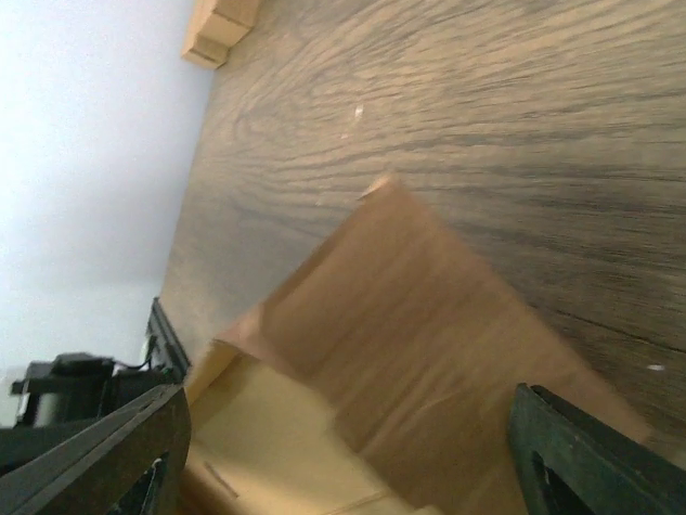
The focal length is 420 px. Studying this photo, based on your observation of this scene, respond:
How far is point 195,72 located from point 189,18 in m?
0.085

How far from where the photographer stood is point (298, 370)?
0.307 feet

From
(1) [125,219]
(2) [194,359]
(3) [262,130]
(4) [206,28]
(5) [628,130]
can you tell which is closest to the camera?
(5) [628,130]

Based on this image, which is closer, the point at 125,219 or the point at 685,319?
the point at 685,319

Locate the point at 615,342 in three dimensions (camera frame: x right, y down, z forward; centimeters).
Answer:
(7.8, 2.4, 12.0)

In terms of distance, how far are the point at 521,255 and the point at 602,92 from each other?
5.9cm

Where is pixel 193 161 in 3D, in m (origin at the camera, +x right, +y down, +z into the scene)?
(-0.245, -0.158, 0.692)

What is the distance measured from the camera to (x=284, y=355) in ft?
0.308

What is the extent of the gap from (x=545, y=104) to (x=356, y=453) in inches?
5.42

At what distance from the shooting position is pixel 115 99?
26.57 inches

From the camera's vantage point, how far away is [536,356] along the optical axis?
10.2 cm

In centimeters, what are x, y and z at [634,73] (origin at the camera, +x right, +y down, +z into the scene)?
(9.1, -5.7, 13.0)

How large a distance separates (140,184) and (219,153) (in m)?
0.239

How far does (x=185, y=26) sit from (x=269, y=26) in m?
0.322

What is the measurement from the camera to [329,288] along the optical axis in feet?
0.322

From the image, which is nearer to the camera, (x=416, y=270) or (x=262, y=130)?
(x=416, y=270)

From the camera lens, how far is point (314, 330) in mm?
96

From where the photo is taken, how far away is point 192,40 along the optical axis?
0.614 m

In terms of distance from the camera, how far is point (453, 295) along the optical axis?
0.334ft

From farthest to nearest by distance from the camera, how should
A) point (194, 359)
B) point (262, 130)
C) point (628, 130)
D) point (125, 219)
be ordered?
1. point (125, 219)
2. point (194, 359)
3. point (262, 130)
4. point (628, 130)

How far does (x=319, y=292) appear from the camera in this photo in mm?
98

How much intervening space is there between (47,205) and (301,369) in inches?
28.61

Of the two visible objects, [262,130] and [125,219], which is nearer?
[262,130]
